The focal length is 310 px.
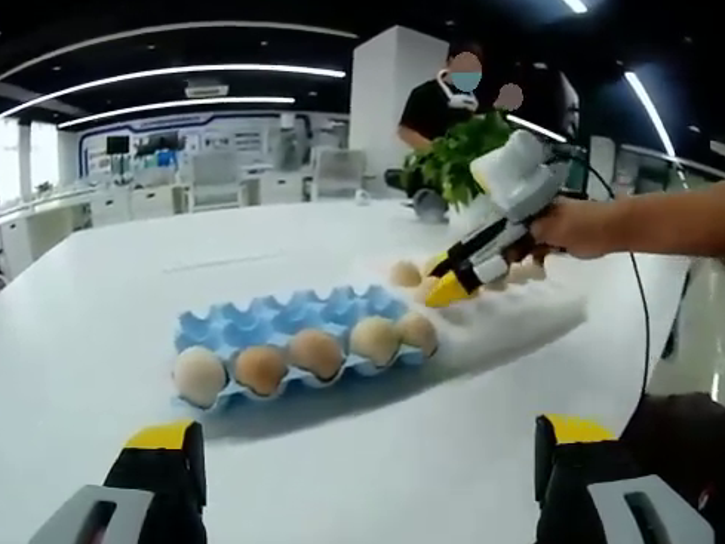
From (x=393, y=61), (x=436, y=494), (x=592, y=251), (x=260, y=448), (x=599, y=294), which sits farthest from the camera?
(x=393, y=61)

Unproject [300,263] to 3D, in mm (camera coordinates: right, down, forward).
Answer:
(-111, -16, 552)

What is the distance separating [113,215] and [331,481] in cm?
284.6

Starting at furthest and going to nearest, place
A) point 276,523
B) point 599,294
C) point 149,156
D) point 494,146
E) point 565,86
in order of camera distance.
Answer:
point 149,156, point 565,86, point 494,146, point 599,294, point 276,523

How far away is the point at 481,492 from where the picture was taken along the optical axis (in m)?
0.16

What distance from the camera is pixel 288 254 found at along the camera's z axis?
1.960 ft

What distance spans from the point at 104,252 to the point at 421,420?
2.553 ft

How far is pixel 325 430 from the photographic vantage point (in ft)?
0.69

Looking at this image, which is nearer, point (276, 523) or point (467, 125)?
point (276, 523)

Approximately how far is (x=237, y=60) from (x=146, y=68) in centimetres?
151.6

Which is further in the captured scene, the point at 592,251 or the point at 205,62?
the point at 205,62

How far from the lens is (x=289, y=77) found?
17.219 feet

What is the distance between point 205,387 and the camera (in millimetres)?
193

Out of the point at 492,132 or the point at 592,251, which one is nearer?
the point at 592,251

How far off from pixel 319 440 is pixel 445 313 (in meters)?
0.19

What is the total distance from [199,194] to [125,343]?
2.47 m

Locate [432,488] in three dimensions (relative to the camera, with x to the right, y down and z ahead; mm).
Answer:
(45, 140, 165)

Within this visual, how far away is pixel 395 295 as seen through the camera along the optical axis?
1.193 ft

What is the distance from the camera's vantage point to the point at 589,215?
244mm

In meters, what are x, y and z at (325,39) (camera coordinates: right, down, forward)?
(-0.525, -3.275, 3.517)

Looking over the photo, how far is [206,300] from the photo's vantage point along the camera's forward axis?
39.6 cm

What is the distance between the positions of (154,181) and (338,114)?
4.56 m

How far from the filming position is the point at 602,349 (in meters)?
0.31
